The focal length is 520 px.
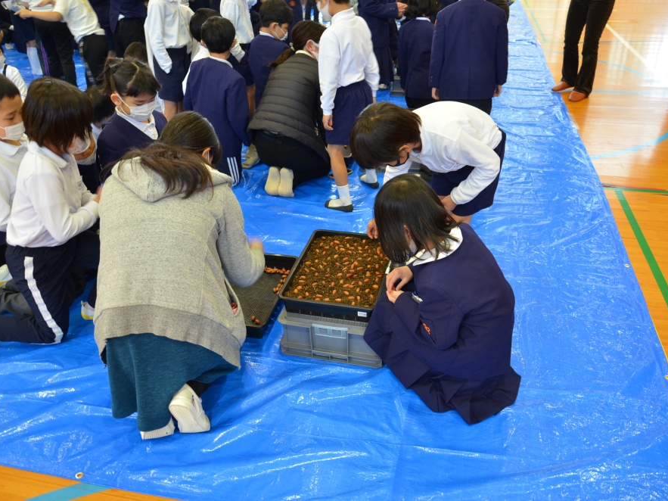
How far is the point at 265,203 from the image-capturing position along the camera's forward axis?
3510 millimetres

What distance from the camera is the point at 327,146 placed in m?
3.51

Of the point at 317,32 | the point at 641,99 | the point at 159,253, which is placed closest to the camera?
the point at 159,253

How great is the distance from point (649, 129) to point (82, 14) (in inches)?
200

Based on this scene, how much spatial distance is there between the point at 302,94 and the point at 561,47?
5.34 metres

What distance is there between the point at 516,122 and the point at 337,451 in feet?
11.8

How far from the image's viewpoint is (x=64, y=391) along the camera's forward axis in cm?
211

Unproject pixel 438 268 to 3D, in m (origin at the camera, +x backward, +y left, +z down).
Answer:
(-1.77, -0.36, 0.06)

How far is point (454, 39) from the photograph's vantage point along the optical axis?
344cm

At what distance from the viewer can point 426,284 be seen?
5.82 feet

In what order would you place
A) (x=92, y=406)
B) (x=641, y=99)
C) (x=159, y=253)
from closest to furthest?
(x=159, y=253)
(x=92, y=406)
(x=641, y=99)

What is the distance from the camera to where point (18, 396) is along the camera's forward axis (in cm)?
208

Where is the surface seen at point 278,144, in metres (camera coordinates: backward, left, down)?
(-3.43, 0.37, -0.70)

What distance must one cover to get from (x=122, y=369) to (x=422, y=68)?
3362mm

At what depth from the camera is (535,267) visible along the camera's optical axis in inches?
107

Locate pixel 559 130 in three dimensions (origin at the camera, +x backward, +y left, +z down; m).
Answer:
(-4.31, -1.89, -1.00)

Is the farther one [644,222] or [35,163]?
[644,222]

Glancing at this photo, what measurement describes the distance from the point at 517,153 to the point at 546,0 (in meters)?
8.96

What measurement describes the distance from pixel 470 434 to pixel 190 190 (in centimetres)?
131

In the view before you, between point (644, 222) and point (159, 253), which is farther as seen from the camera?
point (644, 222)

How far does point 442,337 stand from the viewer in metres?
1.82

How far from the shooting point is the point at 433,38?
11.6ft

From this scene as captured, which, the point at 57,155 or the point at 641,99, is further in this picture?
the point at 641,99
